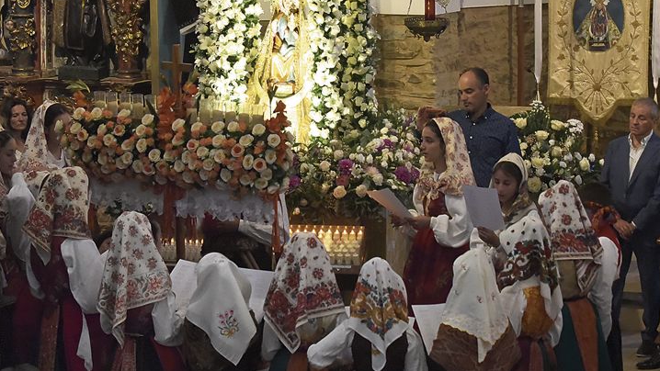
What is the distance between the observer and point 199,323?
7.02 metres

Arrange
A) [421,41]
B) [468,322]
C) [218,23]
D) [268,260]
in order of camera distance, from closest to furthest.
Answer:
[468,322], [268,260], [218,23], [421,41]

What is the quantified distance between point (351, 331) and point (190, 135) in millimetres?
2277

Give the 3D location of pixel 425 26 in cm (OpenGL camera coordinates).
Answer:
(85, 142, -1309)

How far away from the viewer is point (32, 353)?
8.06m

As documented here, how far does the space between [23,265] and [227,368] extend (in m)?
1.61

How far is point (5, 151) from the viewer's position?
28.6 ft

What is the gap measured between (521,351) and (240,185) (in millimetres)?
2198

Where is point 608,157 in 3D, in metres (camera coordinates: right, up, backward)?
(1.94, 0.20, -10.26)

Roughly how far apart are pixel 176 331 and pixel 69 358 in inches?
32.0

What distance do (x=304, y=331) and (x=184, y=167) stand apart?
77.1 inches

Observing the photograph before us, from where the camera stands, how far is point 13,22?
14.0 meters

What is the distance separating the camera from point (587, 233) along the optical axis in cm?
746

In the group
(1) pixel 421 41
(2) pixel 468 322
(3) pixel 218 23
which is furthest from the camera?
(1) pixel 421 41

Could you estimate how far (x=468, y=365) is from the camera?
22.0 feet

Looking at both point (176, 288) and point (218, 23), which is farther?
point (218, 23)

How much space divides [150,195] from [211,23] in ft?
11.1

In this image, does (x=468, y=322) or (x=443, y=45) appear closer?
(x=468, y=322)

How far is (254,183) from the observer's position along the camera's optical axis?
8.40m

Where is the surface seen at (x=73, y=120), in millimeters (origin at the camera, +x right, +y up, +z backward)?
(-1526, 386, -8728)

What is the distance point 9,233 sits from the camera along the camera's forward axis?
320 inches

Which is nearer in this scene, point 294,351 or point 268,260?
point 294,351

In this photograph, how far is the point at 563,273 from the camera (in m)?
7.46
